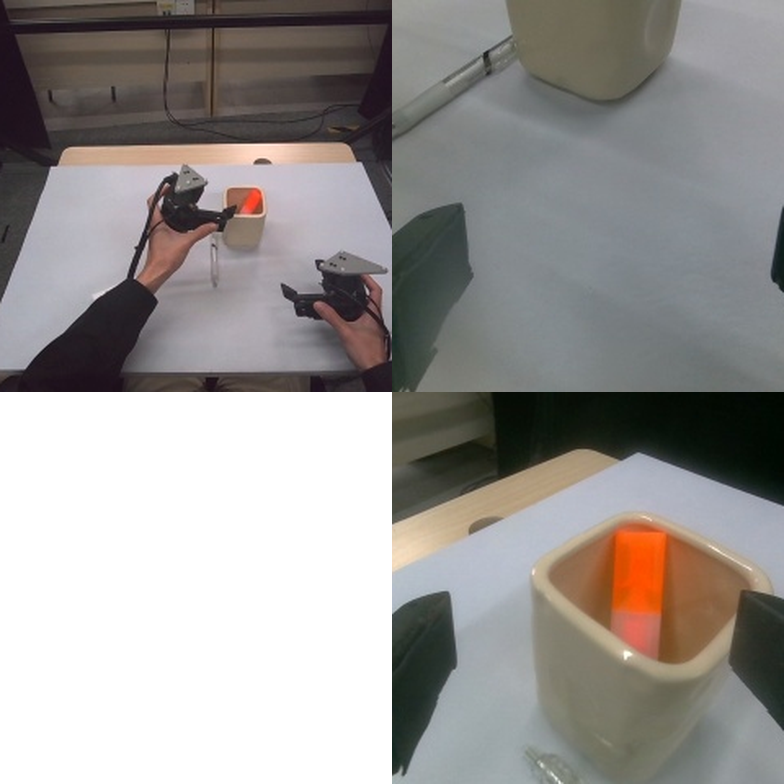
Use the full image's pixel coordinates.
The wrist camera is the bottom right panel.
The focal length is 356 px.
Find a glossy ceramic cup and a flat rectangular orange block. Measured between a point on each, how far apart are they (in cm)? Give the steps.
Glossy ceramic cup: pixel (637, 662), depth ~ 11.6 cm
Flat rectangular orange block: pixel (637, 588), depth ~ 17.7 cm
Difference in the image plane ~ 2.8 cm
Depth difference = 17.7 - 11.6 = 6.1 cm
Straight-line distance = sqrt(difference in the image plane**2 + depth difference**2) = sqrt(2.8**2 + 6.1**2) = 6.7 cm
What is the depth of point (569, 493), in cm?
41.0
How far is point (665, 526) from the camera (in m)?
0.173
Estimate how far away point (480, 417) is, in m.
1.661
